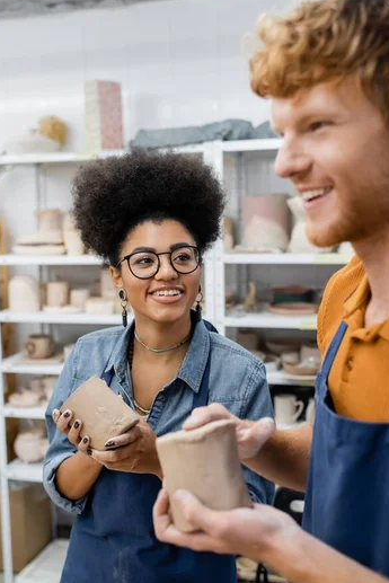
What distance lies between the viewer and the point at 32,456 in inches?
138

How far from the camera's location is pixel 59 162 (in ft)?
12.5

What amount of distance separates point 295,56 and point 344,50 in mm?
61

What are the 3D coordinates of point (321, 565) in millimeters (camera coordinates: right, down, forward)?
(146, 314, 728)

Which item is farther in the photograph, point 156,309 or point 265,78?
point 156,309

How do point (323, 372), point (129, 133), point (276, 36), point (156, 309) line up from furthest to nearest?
1. point (129, 133)
2. point (156, 309)
3. point (323, 372)
4. point (276, 36)

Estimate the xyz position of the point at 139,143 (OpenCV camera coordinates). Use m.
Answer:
(-0.27, -0.73, 3.20)

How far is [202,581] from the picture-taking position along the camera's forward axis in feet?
4.68

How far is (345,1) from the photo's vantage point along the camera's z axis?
834mm

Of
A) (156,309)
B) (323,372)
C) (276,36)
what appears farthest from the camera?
(156,309)

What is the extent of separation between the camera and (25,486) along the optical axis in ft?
11.7

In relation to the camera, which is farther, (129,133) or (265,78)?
(129,133)

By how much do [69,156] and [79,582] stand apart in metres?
2.26

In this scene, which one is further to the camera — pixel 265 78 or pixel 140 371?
pixel 140 371

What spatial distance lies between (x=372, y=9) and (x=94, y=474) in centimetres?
111

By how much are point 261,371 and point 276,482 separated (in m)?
0.38

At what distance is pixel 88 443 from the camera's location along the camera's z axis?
1.29m

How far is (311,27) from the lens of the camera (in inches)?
32.7

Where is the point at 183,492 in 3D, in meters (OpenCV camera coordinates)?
(-0.01, 0.26, 0.82)

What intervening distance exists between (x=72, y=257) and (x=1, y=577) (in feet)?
6.24

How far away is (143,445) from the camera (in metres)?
1.29

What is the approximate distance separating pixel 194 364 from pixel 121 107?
84.3 inches

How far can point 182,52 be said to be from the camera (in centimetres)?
362
